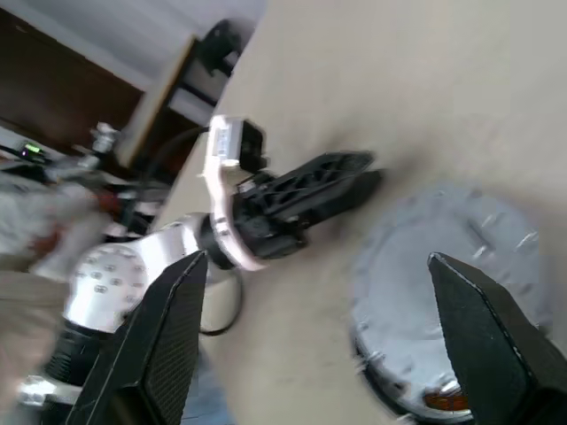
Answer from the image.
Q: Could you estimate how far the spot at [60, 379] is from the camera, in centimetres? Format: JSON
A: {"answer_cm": 24.8}
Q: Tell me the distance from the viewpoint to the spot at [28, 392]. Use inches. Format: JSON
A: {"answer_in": 9.7}
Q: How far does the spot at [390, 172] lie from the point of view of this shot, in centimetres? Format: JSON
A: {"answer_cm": 24.1}
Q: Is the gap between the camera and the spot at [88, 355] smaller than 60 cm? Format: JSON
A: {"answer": true}
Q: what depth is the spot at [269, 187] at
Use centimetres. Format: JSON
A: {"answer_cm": 22.8}
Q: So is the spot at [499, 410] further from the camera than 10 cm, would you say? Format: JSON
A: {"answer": false}
